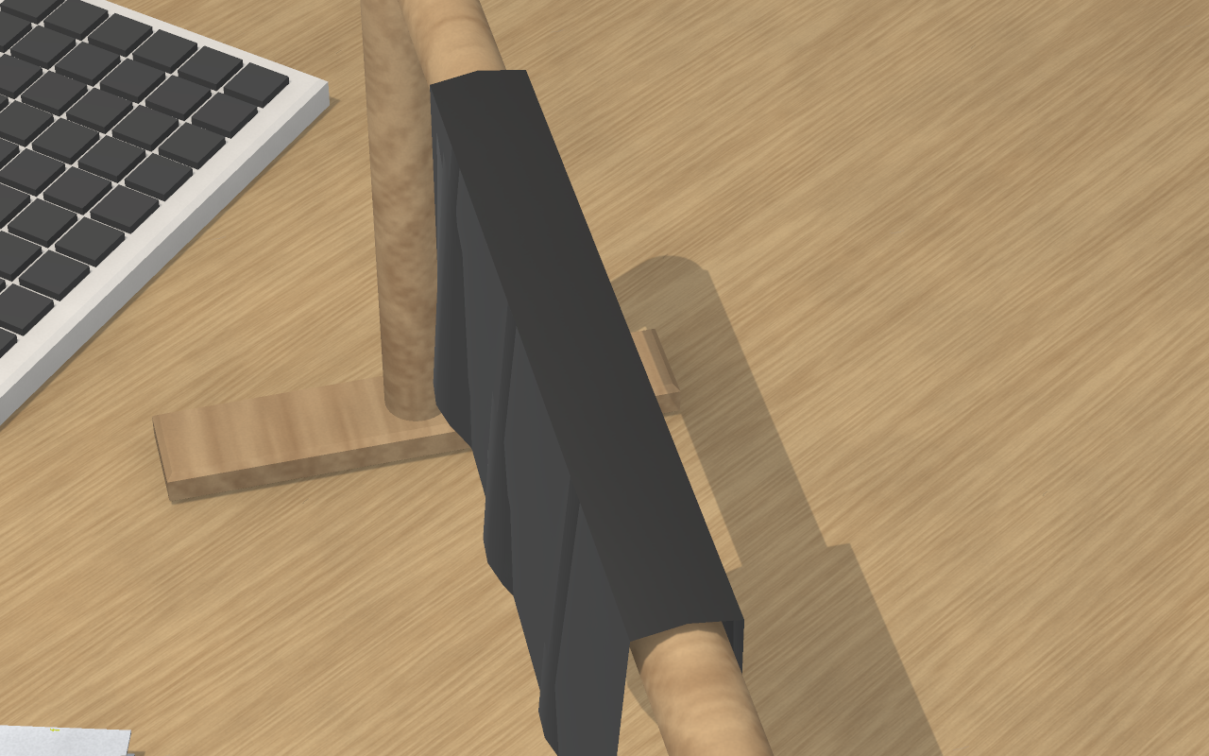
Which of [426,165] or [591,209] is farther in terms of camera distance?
[591,209]

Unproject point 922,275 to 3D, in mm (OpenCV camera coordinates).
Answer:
(104, -33, 1071)

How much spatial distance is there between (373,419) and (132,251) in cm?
11.2

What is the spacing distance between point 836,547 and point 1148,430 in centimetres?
11.1

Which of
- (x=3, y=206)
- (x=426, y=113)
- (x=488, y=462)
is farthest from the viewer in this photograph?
(x=3, y=206)

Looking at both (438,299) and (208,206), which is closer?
(438,299)

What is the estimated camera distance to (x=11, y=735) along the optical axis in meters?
0.91

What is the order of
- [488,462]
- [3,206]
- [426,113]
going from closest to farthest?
[488,462], [426,113], [3,206]

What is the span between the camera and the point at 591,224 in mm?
1090

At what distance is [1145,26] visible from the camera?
1.17m

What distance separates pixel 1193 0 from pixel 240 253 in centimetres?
36.0

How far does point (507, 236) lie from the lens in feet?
2.46

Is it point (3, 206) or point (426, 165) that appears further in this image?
point (3, 206)

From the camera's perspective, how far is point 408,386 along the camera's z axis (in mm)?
993

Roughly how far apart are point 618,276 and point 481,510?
0.12m

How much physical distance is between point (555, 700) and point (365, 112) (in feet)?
1.43

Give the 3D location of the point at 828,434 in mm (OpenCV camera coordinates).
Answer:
(69, 17, 1016)

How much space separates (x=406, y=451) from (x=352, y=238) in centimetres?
10.9

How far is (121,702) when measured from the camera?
0.94m

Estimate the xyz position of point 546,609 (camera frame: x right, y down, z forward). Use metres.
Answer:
(-0.013, 0.052, 0.734)

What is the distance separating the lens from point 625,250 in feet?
3.54

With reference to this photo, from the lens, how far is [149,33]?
1.14 m

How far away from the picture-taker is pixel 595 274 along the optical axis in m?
0.74
